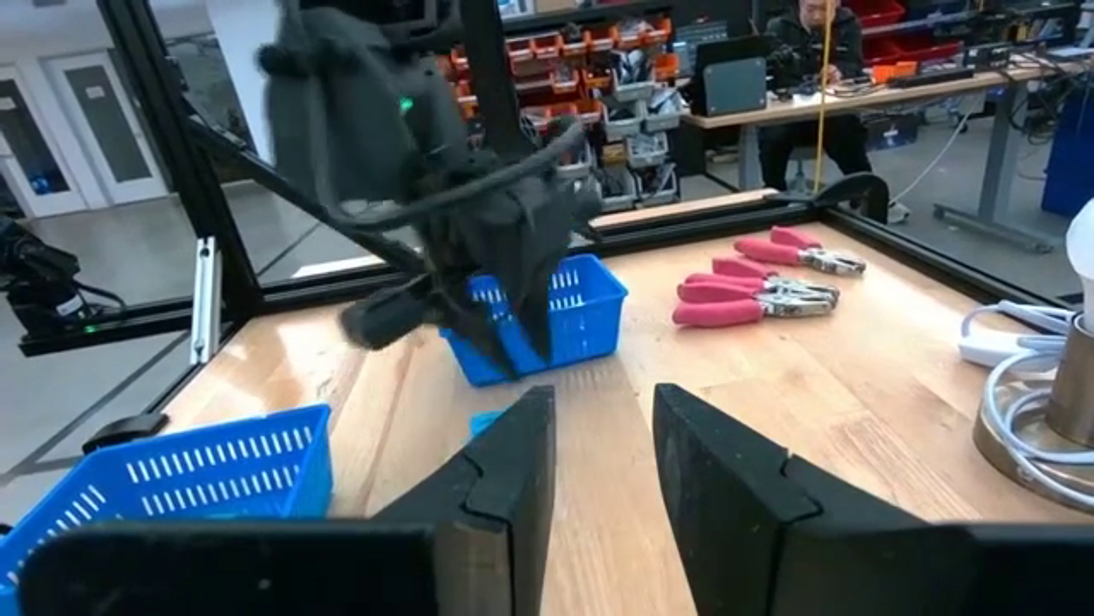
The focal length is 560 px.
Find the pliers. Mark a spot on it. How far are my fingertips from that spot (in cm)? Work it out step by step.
Where the fingertips would meet: pixel (603, 405), depth ≈ 10.9 cm
Pliers: pixel (792, 248), depth ≈ 58.0 cm
Forward = object depth − fingertip depth = 58.0 − 10.9 = 47.1 cm
Right of the fingertips ≈ 24.4 cm
Down from the fingertips ≈ -8.3 cm
Total distance = √(forward² + right² + down²) = √(47.1² + 24.4² + (-8.3)²) = 53.7 cm
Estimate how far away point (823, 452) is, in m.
0.326
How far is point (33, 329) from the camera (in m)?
0.665
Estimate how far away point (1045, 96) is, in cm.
251.8
